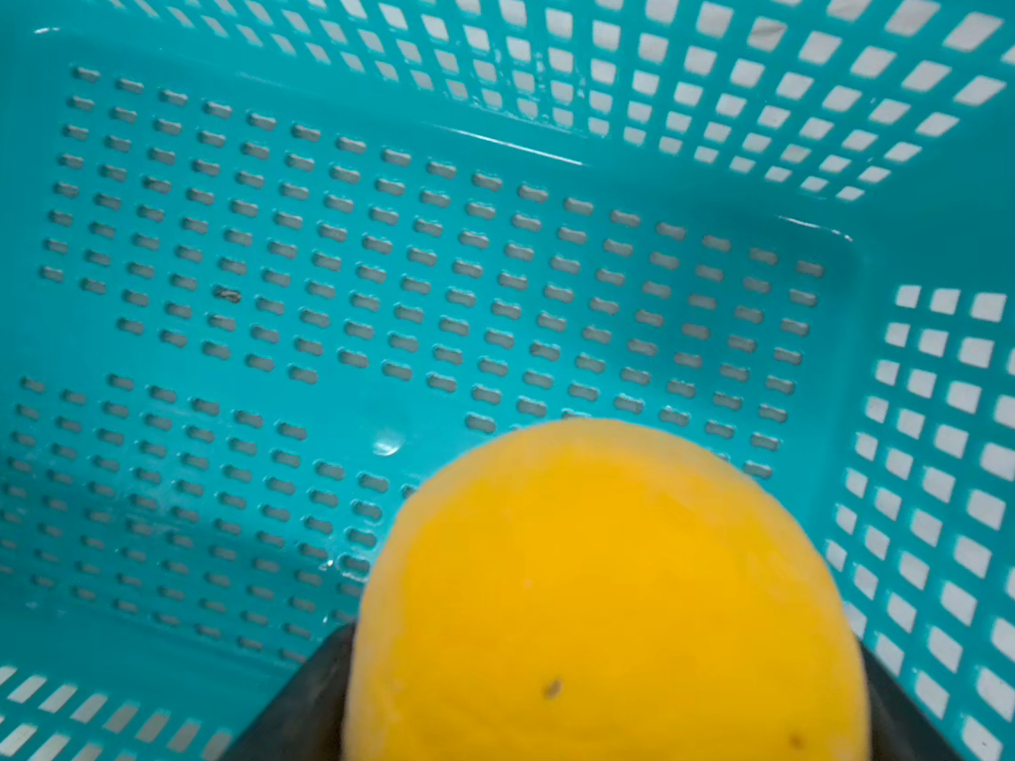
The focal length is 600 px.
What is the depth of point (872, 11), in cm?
10.1
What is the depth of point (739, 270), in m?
0.191
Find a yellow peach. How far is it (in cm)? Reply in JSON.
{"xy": [602, 640], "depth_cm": 6.4}
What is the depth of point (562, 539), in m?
0.071
